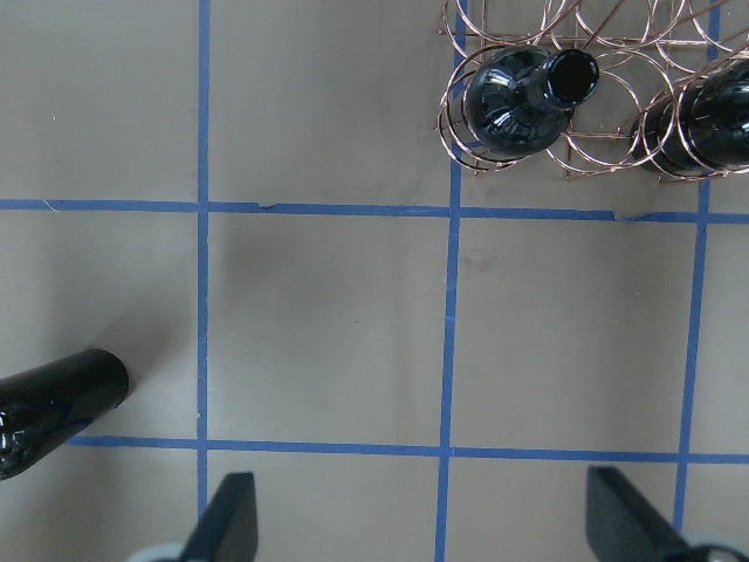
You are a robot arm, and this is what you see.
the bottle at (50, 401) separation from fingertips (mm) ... 374
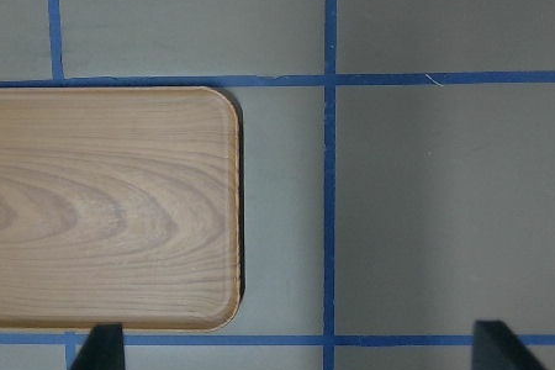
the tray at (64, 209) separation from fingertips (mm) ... 410
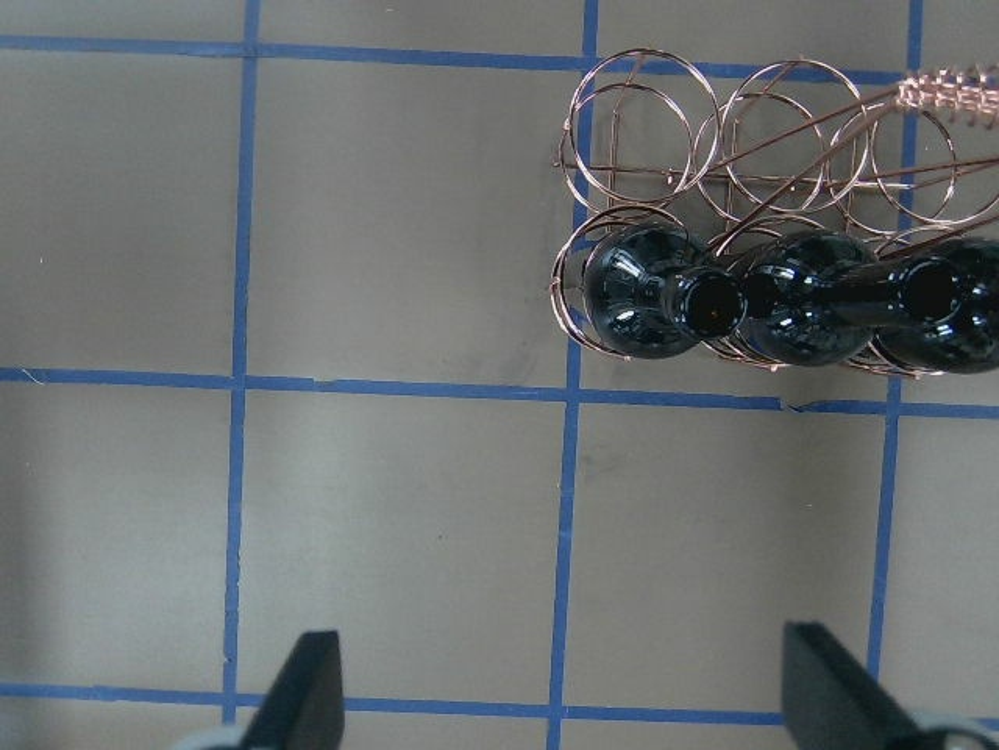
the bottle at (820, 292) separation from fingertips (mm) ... 251
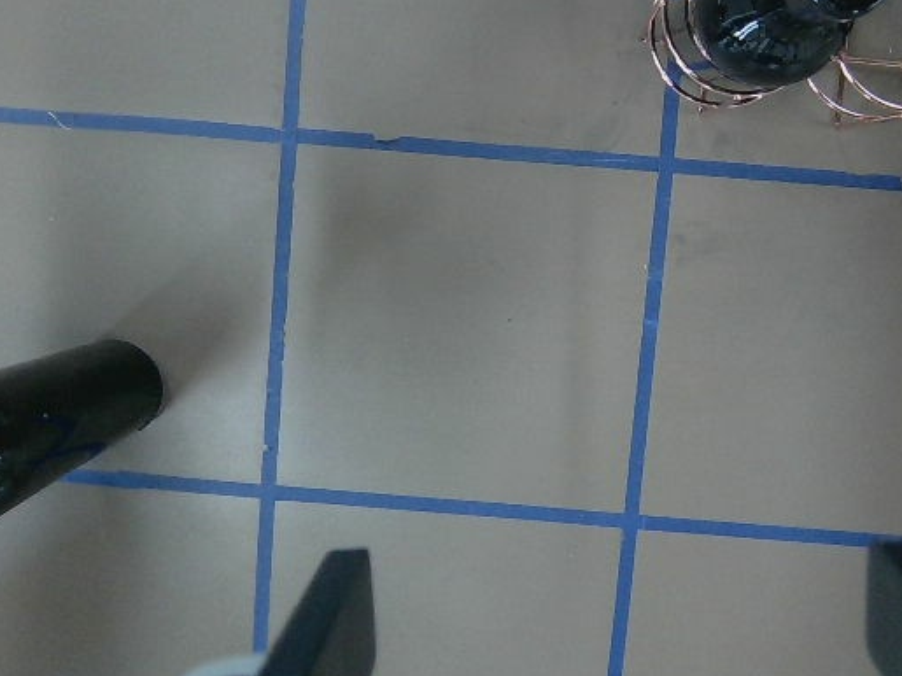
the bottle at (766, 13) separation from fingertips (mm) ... 255
